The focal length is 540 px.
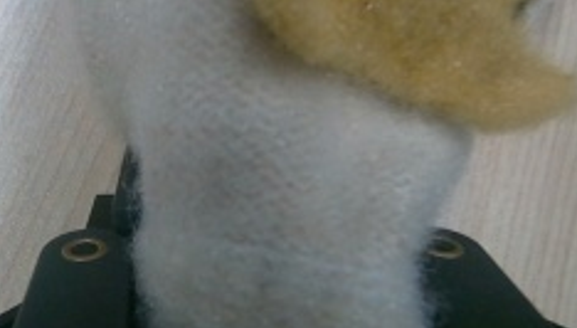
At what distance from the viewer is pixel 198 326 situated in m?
0.065

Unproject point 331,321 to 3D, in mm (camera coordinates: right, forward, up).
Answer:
(5, 64, -18)

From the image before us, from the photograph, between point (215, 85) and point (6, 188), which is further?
point (6, 188)

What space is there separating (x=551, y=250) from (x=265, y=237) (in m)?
0.090

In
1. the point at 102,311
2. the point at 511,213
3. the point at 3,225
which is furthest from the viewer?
the point at 511,213

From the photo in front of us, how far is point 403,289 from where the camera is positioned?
0.069 metres

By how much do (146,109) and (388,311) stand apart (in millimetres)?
40

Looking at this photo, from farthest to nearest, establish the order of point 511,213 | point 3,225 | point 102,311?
point 511,213, point 3,225, point 102,311

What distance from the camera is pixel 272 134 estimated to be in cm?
6.4

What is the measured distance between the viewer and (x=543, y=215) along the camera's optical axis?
0.131 metres

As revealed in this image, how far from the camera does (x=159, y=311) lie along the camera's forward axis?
0.067 meters

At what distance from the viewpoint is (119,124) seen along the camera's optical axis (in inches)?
4.29

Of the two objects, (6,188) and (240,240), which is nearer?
(240,240)

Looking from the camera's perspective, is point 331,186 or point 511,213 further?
point 511,213

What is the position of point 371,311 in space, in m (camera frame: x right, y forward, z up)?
(0.009, 0.066, -0.018)

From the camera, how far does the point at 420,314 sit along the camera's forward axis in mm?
69

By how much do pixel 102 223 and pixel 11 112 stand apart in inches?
1.49

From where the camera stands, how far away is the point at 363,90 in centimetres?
6.8

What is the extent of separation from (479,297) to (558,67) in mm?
85

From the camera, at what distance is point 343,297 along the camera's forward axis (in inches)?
2.55

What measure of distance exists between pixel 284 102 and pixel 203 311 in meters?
0.027

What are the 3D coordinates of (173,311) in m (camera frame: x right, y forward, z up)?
(-0.015, 0.066, -0.019)
